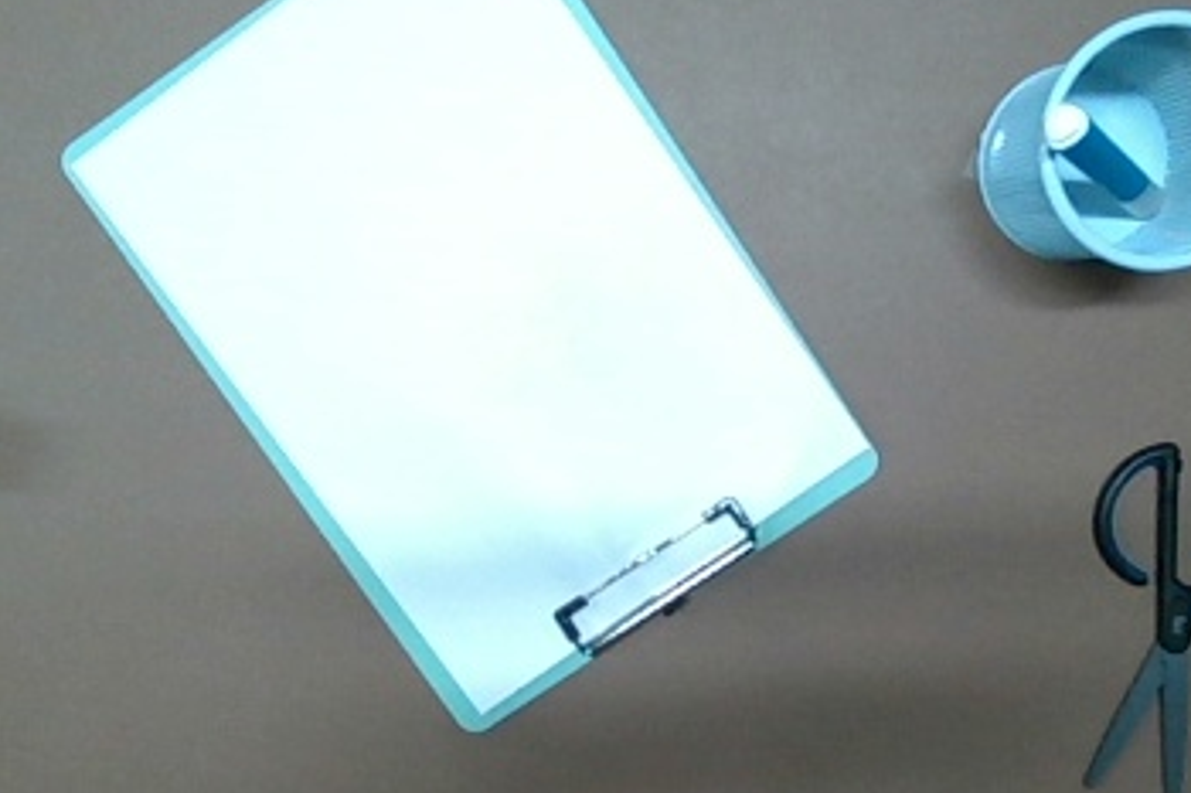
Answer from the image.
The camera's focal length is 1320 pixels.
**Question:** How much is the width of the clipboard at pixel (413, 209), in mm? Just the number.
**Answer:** 222

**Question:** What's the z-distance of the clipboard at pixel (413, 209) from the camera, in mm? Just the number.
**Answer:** 562

